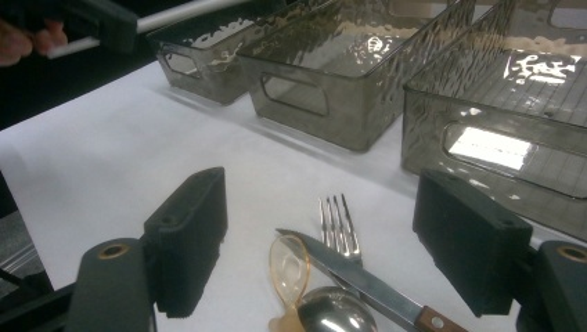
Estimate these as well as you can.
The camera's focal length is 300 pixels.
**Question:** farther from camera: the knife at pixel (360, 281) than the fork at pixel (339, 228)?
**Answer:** no

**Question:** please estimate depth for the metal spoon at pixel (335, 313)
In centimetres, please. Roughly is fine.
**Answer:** Somewhere near 17 cm.

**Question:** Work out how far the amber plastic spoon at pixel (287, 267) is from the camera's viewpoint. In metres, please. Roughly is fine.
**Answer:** Around 0.20 m.

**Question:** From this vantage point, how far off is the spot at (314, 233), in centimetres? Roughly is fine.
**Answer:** Its depth is about 22 cm.

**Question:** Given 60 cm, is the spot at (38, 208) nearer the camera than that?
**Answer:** yes

